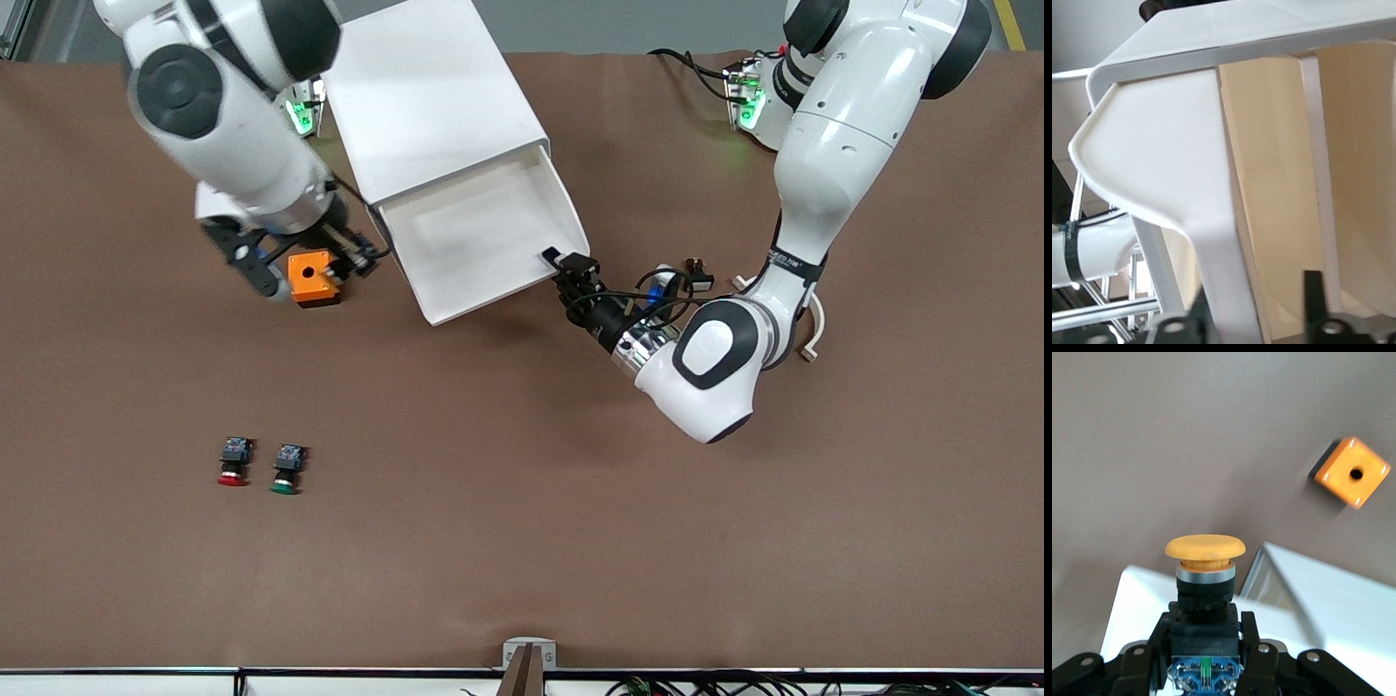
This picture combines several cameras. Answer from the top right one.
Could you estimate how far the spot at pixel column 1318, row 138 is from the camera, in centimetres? Approximately 29.2cm
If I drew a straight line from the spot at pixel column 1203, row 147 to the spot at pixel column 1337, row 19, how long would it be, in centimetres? Approximately 16.4cm
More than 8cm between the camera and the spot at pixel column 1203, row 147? Yep
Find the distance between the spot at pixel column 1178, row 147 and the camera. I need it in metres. Approximately 0.171m
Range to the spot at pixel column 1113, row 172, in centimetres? Approximately 15.9cm
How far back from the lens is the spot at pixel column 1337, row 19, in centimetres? Approximately 27.3cm
